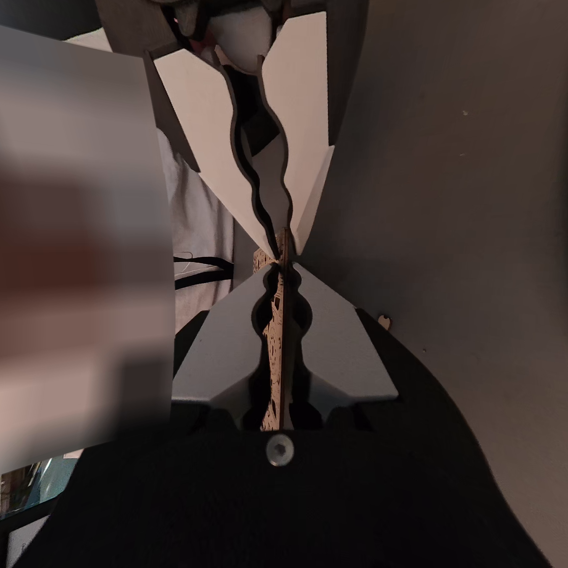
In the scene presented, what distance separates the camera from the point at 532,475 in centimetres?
10.3

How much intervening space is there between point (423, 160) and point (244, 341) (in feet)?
0.487

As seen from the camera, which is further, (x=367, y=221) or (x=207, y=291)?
(x=207, y=291)

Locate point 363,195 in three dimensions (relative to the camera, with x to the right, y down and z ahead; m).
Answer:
(0.060, -0.066, 0.178)

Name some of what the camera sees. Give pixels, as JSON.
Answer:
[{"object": "sheet", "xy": [274, 353]}]

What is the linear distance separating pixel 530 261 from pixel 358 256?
9.3cm

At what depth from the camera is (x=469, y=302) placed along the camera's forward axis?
123mm

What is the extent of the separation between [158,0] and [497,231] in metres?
0.163

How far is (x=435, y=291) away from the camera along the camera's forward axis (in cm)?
13.6

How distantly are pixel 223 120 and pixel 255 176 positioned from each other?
28 mm

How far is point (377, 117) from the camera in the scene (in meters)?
0.170

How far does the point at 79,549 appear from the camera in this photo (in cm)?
3.8

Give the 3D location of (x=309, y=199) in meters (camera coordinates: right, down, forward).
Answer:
(0.013, -0.043, 0.121)

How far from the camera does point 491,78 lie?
0.118 m

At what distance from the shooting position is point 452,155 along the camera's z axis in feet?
0.428

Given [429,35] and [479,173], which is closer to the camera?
[479,173]

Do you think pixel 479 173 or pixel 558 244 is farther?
pixel 479 173

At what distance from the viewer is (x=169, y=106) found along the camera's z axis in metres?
0.098
